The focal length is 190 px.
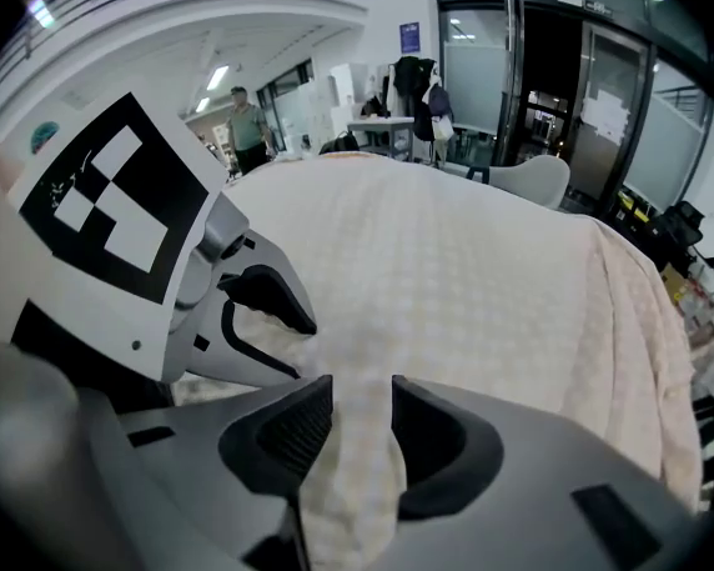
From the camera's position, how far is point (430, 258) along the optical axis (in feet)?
0.734

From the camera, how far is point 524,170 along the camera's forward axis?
66.5 cm

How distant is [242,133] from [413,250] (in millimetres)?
3004

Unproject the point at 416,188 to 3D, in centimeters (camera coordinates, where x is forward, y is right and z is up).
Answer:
(34.9, 12.0, 19.9)

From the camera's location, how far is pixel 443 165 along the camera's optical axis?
2.446 metres

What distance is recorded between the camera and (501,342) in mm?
146

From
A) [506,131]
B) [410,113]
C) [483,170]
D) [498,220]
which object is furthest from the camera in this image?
[410,113]

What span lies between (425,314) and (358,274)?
87mm

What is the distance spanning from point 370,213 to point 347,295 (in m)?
0.168

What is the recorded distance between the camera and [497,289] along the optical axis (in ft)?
0.597

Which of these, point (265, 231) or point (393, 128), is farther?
point (393, 128)

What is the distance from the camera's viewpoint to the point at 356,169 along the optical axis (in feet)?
1.404

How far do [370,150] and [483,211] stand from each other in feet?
7.670

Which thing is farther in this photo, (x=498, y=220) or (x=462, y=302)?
(x=498, y=220)

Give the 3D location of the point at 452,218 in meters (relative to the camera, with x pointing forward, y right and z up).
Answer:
(0.274, 0.154, 0.110)

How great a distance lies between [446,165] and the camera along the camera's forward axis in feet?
8.232

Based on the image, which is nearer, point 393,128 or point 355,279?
point 355,279

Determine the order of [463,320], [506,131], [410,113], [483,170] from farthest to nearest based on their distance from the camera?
1. [410,113]
2. [506,131]
3. [483,170]
4. [463,320]

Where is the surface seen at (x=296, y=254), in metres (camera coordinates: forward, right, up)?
(0.249, -0.083, 0.042)

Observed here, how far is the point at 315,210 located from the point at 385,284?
20.2 centimetres

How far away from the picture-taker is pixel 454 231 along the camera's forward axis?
251 millimetres

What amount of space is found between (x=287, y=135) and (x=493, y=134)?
4.630 metres

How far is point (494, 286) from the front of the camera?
185mm
